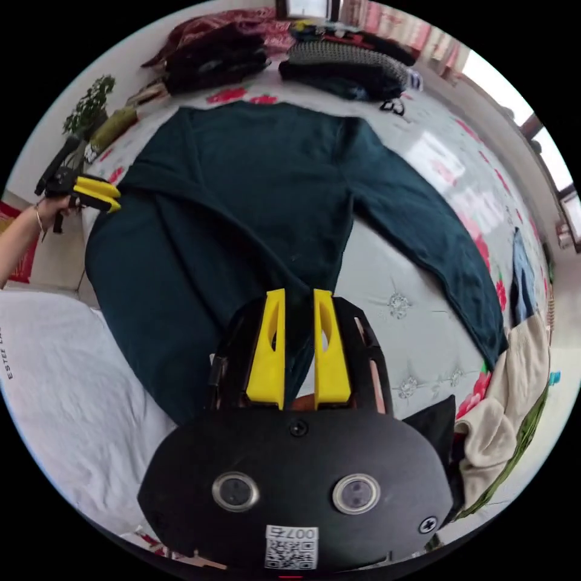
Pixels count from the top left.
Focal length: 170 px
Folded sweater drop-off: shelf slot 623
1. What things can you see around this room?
I can see a spread-out dark top, stacks of folded clothes, a white garment, a leafy plant, a beige garment, and two grippers with yellow jaws.
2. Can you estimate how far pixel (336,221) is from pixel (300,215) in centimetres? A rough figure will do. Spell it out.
six centimetres
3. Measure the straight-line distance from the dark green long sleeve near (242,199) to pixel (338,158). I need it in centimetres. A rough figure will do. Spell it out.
twenty-two centimetres
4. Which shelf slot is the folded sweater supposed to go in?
The folded sweater should go in shelf slot 623.
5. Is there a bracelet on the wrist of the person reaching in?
Yes, there is a bracelet on the wrist.
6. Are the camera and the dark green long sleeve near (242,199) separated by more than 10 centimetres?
yes
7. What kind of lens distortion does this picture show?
Round, fisheye-style distortion
